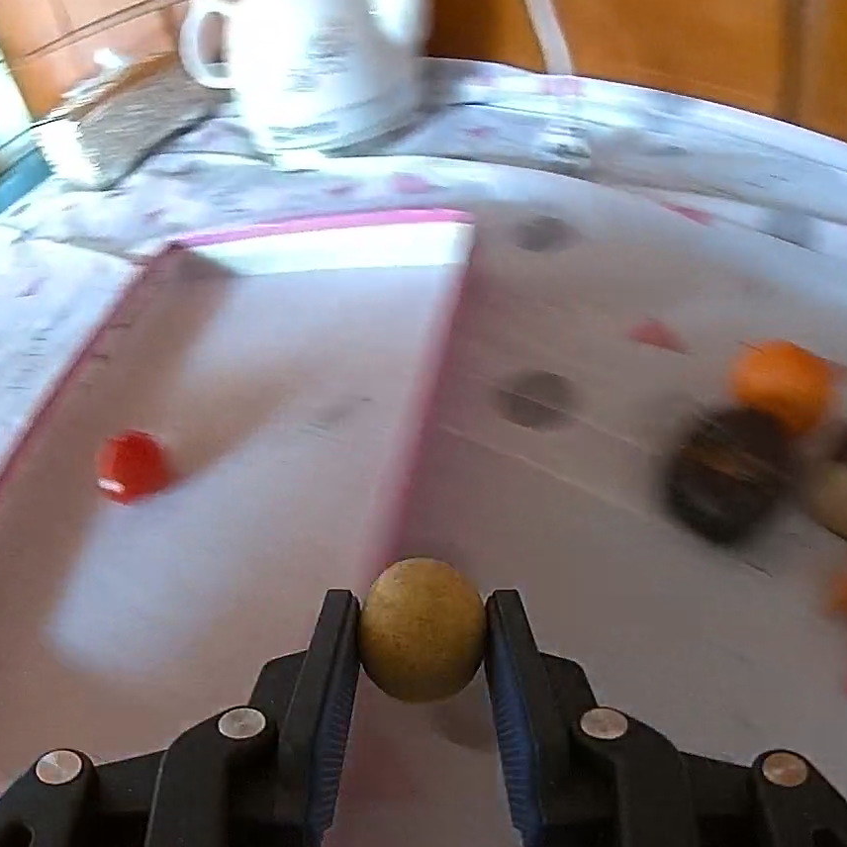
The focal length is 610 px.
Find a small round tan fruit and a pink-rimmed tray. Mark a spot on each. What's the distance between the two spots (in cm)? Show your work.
Small round tan fruit: at (424, 629), depth: about 10.5 cm
Pink-rimmed tray: at (405, 446), depth: about 19.3 cm
Offset across the image: about 3.3 cm
Depth offset = 19.3 - 10.5 = 8.8 cm
Distance = sqrt(offset across the image^2 + depth offset^2) = sqrt(3.3^2 + 8.8^2) = 9.4 cm
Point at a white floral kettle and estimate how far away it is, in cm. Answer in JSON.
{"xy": [327, 51], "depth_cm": 36.4}
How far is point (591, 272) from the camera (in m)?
0.282
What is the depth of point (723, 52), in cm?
32.3
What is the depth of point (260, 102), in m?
0.402
